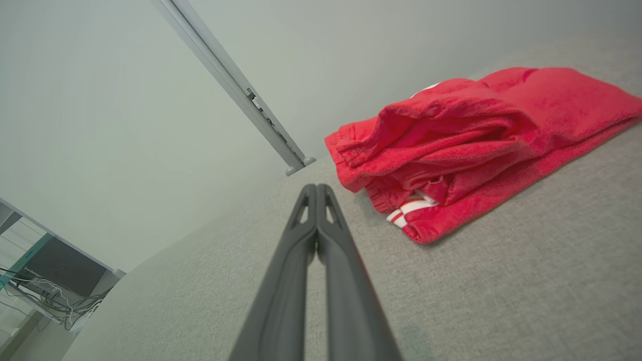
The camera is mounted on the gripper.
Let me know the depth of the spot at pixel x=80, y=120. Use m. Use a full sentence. The spot at pixel x=80, y=120 lies at roughly 0.691 m from the camera.
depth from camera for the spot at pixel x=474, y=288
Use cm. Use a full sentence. The spot at pixel x=474, y=288 lies at roughly 16.1 cm from the camera.
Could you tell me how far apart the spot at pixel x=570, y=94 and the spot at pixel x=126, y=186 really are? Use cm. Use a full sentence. The vector from the spot at pixel x=570, y=94 to the spot at pixel x=126, y=186 has a length of 107.9 cm.
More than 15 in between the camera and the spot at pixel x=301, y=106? Yes.
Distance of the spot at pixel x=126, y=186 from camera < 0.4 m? No.
